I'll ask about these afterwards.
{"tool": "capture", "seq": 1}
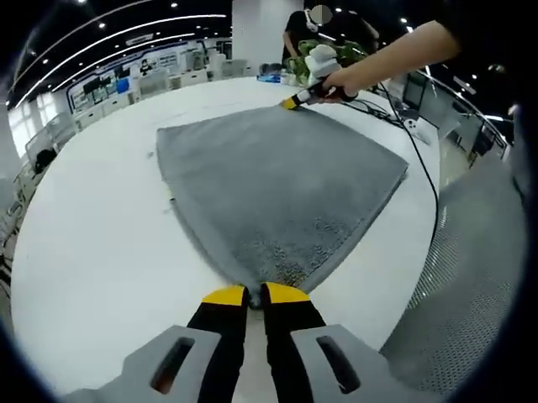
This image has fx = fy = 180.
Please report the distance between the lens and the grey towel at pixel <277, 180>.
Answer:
It's roughly 0.208 metres from the lens.
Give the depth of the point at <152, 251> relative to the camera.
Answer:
0.140 metres or so.
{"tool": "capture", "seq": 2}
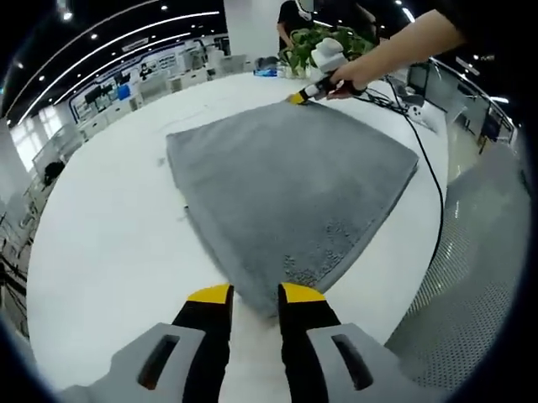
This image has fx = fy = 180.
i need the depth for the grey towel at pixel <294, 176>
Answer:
That's 0.218 metres.
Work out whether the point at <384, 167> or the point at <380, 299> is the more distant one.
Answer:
The point at <384, 167> lies farther out.
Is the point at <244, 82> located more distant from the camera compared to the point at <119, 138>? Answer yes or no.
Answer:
Yes.
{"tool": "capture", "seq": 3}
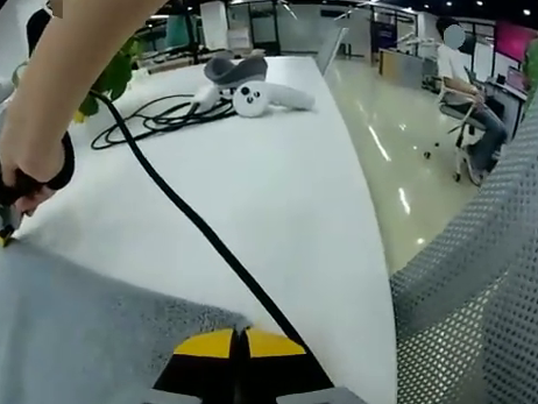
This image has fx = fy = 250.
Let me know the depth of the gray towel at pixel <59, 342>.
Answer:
0.105 metres, roughly.
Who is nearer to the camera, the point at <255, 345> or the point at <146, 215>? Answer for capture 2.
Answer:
The closer one is the point at <255, 345>.
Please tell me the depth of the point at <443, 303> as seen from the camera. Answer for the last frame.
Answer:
0.109 metres.
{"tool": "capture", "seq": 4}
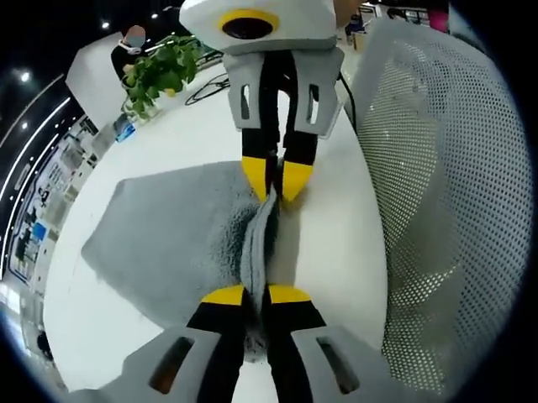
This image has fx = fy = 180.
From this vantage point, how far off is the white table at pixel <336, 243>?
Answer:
The depth is 0.129 metres.
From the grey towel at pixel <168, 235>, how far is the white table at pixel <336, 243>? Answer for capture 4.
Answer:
0.161 metres
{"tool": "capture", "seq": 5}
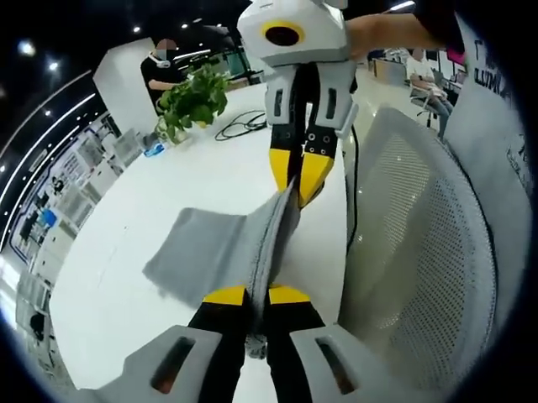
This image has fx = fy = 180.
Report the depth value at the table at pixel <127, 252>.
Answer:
It's 0.369 metres away.
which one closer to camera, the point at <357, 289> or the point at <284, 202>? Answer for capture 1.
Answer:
It's the point at <357, 289>.
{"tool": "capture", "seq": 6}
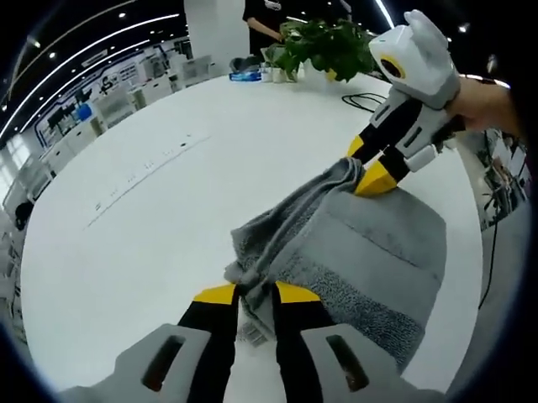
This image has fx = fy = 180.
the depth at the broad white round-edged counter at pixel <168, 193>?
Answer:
Looks like 0.222 metres.
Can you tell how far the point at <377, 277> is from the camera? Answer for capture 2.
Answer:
I'd say 0.127 metres.
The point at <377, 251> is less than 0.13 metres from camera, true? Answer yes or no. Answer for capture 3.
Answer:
No.
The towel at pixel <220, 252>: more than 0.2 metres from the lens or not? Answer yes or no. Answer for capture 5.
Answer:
Yes.
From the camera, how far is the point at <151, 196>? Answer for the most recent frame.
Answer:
0.220 metres or so.
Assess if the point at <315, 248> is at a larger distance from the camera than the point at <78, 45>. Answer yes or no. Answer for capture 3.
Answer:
Yes.
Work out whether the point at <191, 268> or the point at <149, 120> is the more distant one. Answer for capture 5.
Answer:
Looks like the point at <149, 120>.
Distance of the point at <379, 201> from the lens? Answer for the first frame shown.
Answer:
It's about 0.193 metres away.
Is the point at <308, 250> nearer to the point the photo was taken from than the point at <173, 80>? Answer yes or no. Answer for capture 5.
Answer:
Yes.
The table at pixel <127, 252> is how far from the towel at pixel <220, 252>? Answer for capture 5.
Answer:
About 0.307 metres.
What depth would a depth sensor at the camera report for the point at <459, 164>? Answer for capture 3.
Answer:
Its depth is about 1.863 metres.
